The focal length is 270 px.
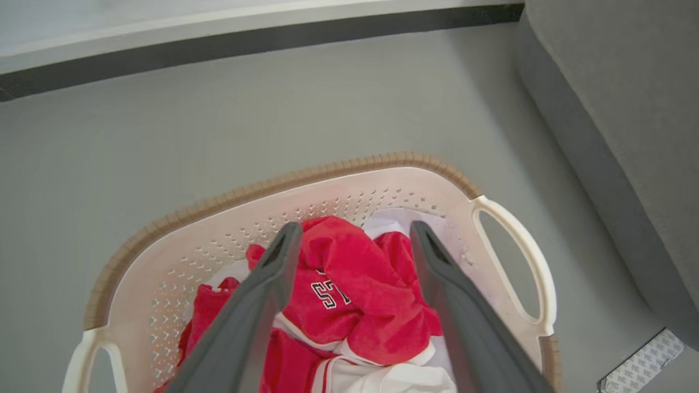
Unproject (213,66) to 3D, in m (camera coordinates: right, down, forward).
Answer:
(-0.209, -0.218, 0.401)

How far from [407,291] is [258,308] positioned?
6.10 inches

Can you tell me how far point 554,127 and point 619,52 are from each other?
5.20 inches

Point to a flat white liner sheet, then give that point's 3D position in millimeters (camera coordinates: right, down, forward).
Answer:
[390, 218], at (46, 11, 298)

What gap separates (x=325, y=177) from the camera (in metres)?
0.210

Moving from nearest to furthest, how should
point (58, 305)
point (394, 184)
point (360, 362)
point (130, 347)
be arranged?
1. point (130, 347)
2. point (360, 362)
3. point (394, 184)
4. point (58, 305)

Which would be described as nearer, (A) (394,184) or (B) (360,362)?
(B) (360,362)

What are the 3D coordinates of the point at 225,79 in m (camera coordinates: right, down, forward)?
(-0.188, -0.195, 0.398)

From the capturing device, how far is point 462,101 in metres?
0.451

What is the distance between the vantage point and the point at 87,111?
0.351m

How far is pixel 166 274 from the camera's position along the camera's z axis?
8.08 inches

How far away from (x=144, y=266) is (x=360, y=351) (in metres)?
0.169

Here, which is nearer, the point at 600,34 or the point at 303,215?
the point at 303,215

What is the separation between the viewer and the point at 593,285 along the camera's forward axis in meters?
0.378

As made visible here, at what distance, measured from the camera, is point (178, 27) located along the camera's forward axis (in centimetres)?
33.5

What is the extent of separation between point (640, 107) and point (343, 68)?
0.387 m

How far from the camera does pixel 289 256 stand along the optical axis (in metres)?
0.092

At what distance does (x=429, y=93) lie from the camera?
0.446 metres
